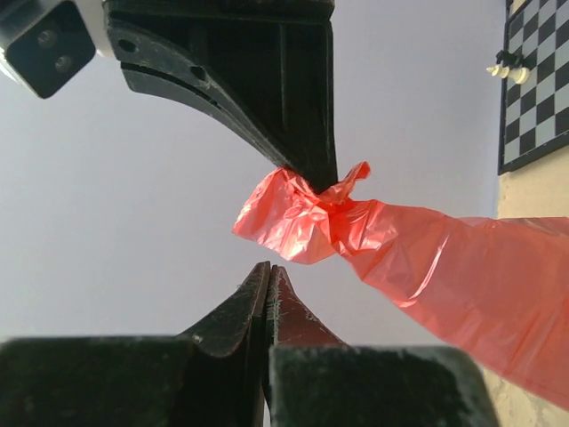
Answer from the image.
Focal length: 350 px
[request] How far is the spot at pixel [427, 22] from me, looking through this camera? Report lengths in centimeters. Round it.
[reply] Looks like 72 cm.
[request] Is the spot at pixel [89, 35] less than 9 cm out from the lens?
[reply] no
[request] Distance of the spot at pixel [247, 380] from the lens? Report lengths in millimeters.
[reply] Approximately 62 mm.
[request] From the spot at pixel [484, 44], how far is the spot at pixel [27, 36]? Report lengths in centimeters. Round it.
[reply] About 81 cm, straight-line.
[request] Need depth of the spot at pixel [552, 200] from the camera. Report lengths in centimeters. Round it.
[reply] 49 cm, roughly.
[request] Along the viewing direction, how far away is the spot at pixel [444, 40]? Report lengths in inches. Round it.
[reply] 28 in from the camera.
